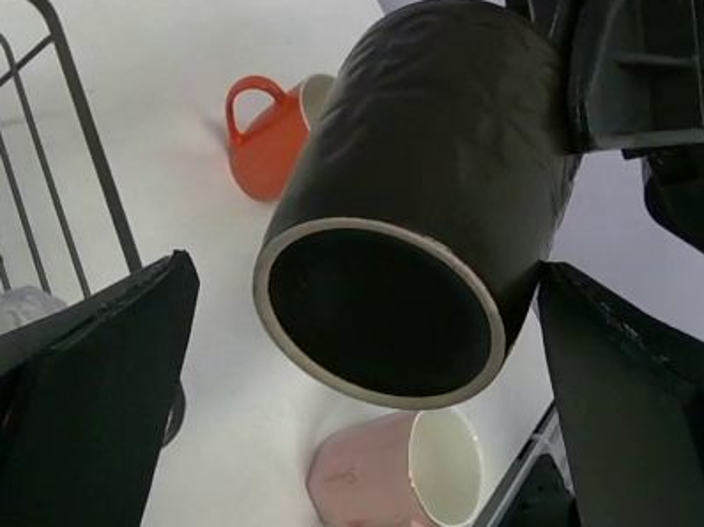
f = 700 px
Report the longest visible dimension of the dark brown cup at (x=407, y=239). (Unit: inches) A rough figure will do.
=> 4 inches
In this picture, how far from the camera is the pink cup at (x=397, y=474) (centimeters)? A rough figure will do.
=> 44 centimeters
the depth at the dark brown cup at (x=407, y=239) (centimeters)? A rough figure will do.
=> 11 centimeters
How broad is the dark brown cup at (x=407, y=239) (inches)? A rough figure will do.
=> 2 inches
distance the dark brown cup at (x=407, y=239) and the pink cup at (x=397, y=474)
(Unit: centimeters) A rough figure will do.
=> 37 centimeters
